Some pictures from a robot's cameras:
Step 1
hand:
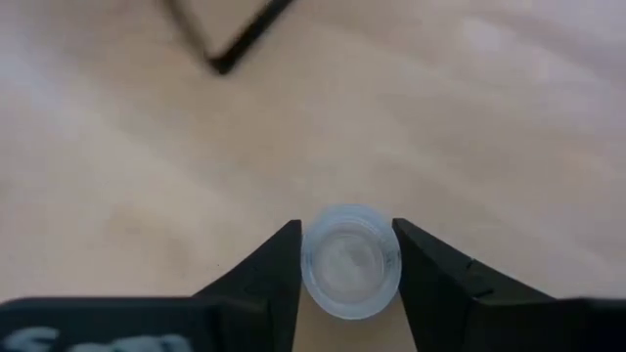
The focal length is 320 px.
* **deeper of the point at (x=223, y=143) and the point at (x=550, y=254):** the point at (x=223, y=143)
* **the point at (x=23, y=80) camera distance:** 6 inches
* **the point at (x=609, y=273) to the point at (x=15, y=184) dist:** 9 inches
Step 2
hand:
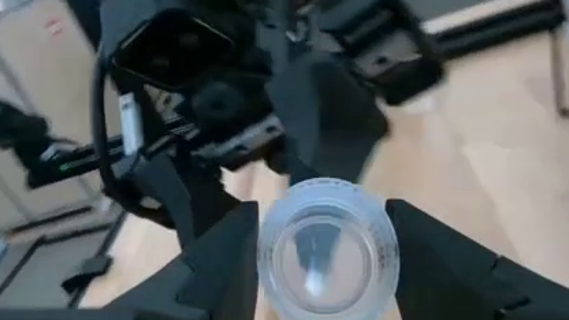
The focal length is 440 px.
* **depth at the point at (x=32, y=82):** 86 inches
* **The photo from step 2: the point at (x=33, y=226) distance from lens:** 98 inches
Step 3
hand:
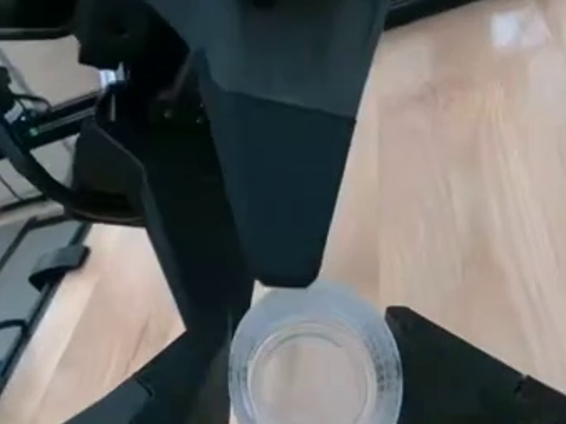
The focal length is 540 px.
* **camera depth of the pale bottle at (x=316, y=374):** 4 inches
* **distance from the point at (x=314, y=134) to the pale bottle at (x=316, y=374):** 2 inches
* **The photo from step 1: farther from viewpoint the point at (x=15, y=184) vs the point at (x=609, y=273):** the point at (x=15, y=184)
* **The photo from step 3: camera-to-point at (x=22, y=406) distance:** 14 inches
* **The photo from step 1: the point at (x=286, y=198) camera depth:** 5 inches
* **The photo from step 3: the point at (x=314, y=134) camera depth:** 4 inches
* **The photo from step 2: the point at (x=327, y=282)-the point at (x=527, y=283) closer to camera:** the point at (x=527, y=283)
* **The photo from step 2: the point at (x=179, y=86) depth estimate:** 8 inches
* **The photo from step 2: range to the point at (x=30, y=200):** 94 inches
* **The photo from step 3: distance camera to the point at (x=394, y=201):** 15 inches
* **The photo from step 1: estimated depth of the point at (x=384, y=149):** 5 inches
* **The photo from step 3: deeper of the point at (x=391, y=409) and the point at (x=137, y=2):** the point at (x=137, y=2)
